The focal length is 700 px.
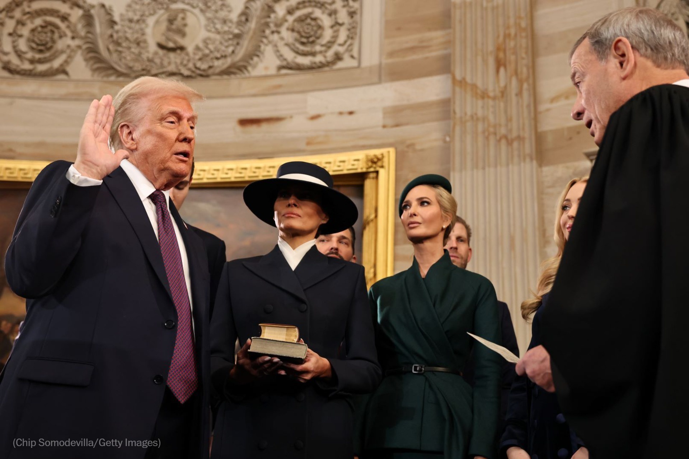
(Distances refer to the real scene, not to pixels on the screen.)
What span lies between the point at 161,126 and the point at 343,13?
492 cm

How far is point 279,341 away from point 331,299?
541 millimetres

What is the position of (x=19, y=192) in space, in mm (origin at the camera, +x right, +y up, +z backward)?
(-3220, 365, -6984)

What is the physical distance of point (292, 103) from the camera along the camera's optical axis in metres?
7.04

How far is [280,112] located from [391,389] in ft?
14.4

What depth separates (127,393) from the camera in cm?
212

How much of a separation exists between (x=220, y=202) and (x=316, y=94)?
1426 millimetres

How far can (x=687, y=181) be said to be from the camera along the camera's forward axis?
5.47 feet

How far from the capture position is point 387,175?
6.36 metres

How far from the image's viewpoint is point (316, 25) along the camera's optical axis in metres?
7.28

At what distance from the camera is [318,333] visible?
289 cm

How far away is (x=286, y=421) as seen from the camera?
271 cm

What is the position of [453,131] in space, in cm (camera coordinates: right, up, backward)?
(97, 87, -627)

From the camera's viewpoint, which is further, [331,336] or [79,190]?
[331,336]

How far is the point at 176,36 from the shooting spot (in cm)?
753

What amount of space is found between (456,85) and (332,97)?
49.7 inches

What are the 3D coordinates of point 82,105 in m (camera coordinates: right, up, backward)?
(-2.74, 1.30, -7.37)

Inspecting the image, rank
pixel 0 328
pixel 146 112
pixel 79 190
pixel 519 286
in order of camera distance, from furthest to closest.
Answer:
pixel 0 328 > pixel 519 286 > pixel 146 112 > pixel 79 190

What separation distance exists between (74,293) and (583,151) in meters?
4.62

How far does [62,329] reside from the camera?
2.09 metres

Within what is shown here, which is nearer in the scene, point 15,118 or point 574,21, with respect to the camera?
point 574,21

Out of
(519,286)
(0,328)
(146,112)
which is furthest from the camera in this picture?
(0,328)

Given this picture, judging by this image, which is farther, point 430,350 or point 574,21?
point 574,21
